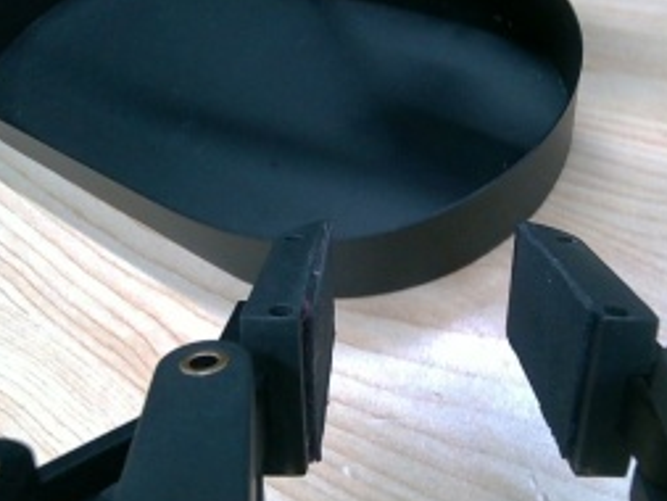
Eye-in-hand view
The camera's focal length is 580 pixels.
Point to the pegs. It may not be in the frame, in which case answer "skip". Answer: skip
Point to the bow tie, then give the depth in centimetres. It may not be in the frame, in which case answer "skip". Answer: skip
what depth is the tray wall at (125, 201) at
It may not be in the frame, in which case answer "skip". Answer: Approximately 19.7 cm.
